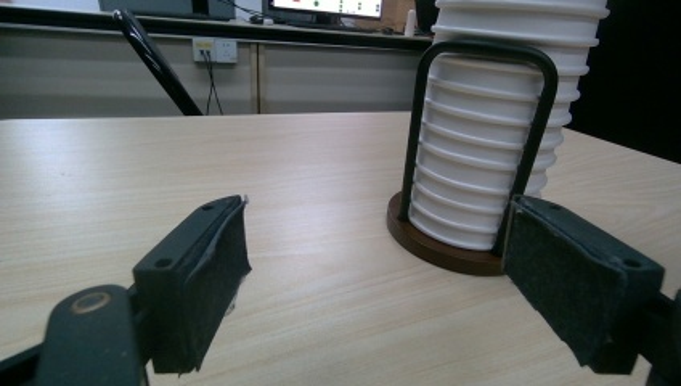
From the viewpoint of this photo, pixel x=293, y=108 is 1.662 m away.
From the lens, pixel x=484, y=251 is about 0.215 m away.
The picture puts pixel x=23, y=258 at a depth of 0.194 m.
Looking through the camera, pixel x=347, y=53 is about 1.635 m away.
Measured from the camera, pixel x=100, y=18 sits behind pixel x=439, y=330 by 1.036 m.
Seen from the camera, pixel x=532, y=42 lies at a depth of 0.164 m.
The direct distance between pixel x=532, y=42 and pixel x=484, y=251 works out to 0.119 m.
As the crow flies, pixel x=100, y=18 to pixel x=293, y=108 is 0.791 m.
